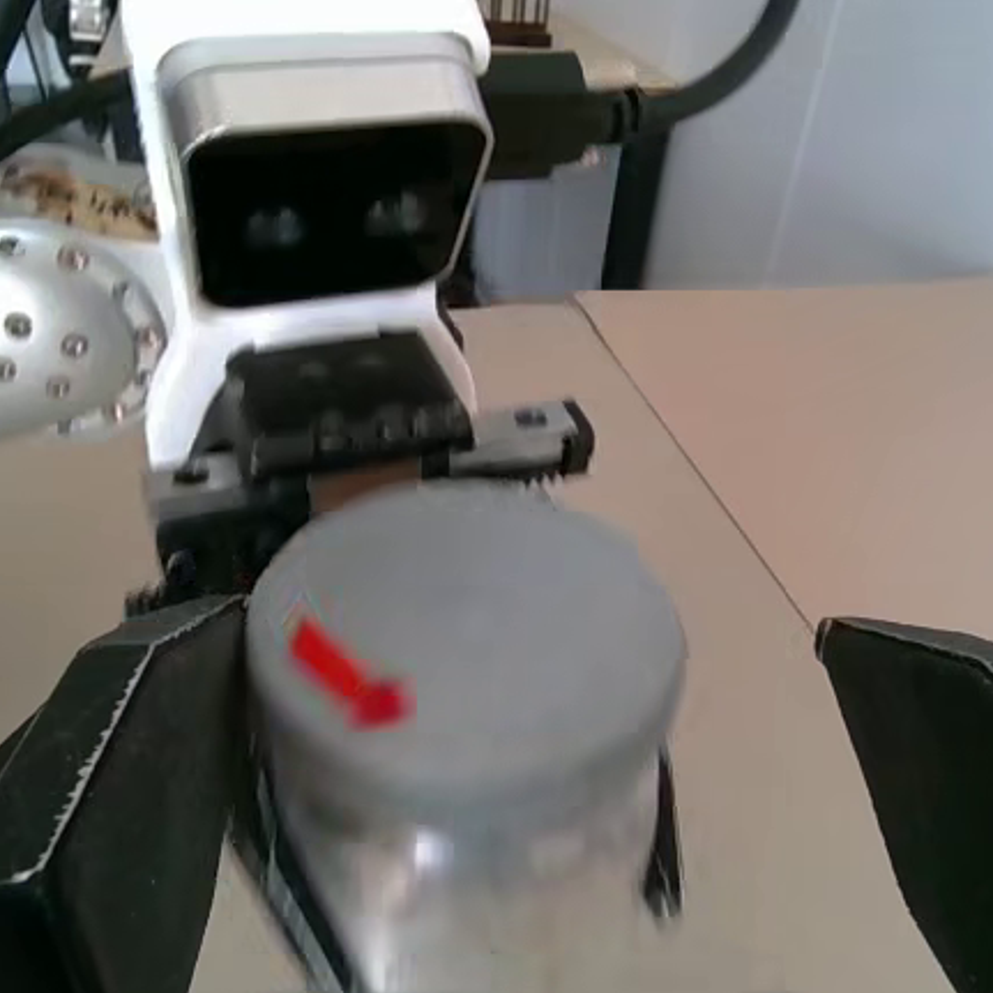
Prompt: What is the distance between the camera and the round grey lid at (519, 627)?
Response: Close to 10 cm.

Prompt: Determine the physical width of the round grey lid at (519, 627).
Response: Maybe 4 cm.

